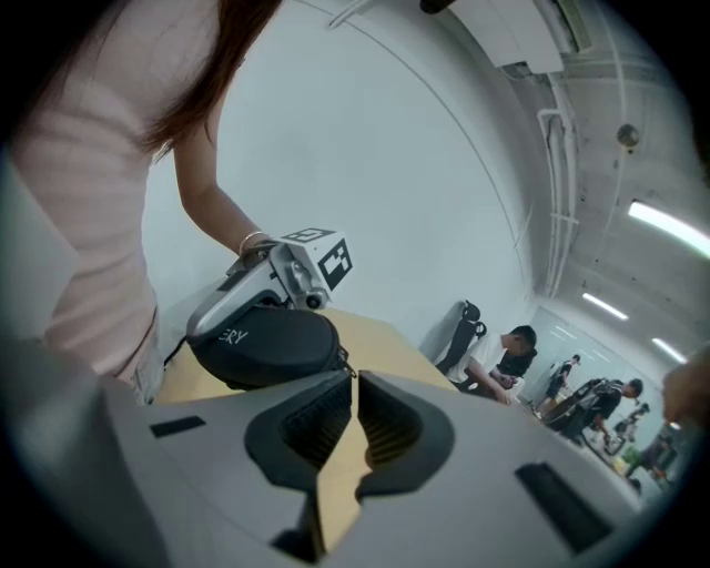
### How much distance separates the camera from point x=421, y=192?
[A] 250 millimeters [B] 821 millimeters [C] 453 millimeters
B

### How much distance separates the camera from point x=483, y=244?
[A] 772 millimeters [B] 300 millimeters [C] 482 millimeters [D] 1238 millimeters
D

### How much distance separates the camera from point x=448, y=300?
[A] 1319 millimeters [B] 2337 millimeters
A

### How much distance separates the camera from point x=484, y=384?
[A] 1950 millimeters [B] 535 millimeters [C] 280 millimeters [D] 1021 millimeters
D

